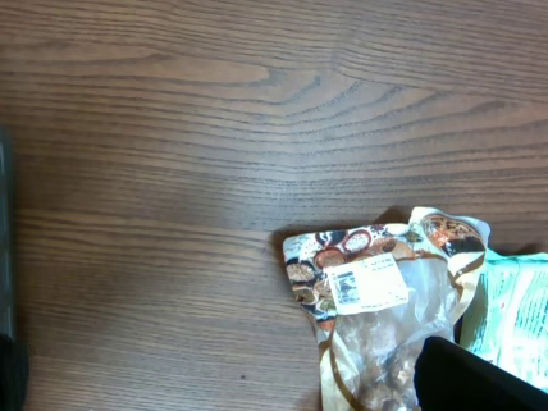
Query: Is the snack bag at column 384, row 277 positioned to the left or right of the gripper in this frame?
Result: Right.
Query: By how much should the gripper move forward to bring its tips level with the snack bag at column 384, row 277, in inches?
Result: 6.5 in.
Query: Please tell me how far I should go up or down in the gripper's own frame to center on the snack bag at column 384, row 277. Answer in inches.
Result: Down 3.9 in.
